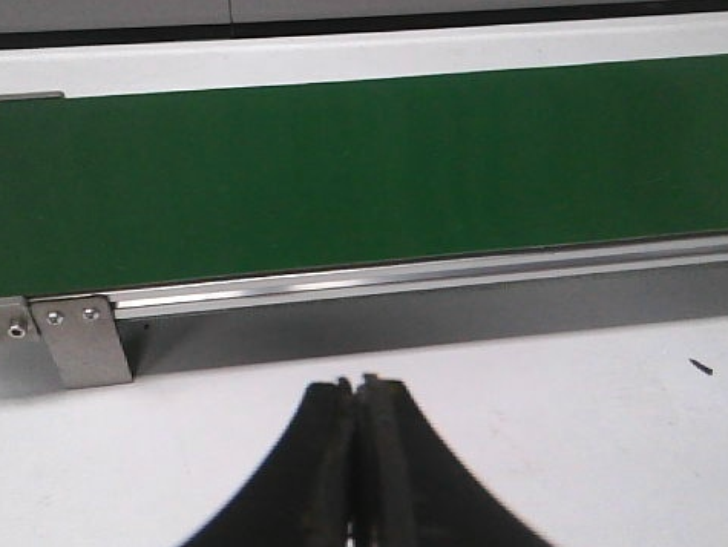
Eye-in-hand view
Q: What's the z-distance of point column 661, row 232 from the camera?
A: The camera is 370 mm from point column 661, row 232.
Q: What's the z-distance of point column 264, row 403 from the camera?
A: The camera is 381 mm from point column 264, row 403.
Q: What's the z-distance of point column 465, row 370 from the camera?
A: The camera is 398 mm from point column 465, row 370.
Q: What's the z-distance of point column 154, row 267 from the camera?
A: The camera is 347 mm from point column 154, row 267.
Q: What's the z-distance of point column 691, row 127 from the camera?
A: The camera is 425 mm from point column 691, row 127.
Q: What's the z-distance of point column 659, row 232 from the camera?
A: The camera is 370 mm from point column 659, row 232.
